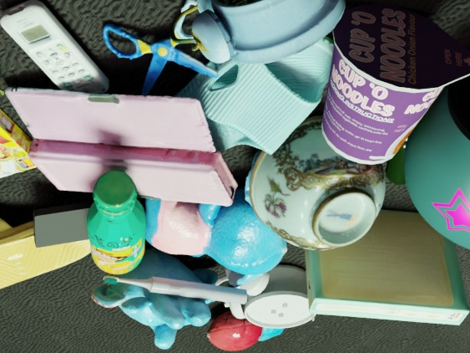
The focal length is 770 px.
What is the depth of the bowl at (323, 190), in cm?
85.8
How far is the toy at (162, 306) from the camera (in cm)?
103.8
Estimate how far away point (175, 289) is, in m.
0.967
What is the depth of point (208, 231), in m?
0.907
